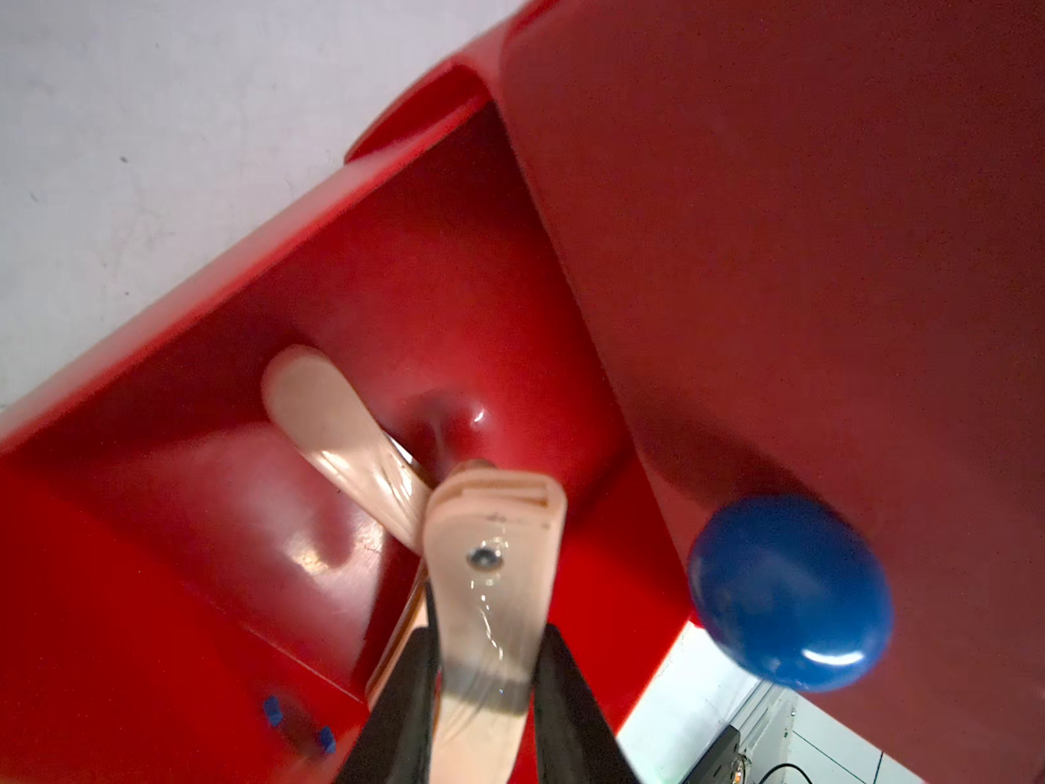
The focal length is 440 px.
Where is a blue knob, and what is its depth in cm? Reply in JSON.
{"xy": [789, 590], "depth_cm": 7.6}
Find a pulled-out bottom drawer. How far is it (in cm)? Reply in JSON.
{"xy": [158, 577], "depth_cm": 11.9}
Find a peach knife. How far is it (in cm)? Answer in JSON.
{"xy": [491, 577], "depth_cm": 7.2}
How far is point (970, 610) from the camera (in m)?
0.07
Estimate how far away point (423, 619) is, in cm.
16.0
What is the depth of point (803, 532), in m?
0.08
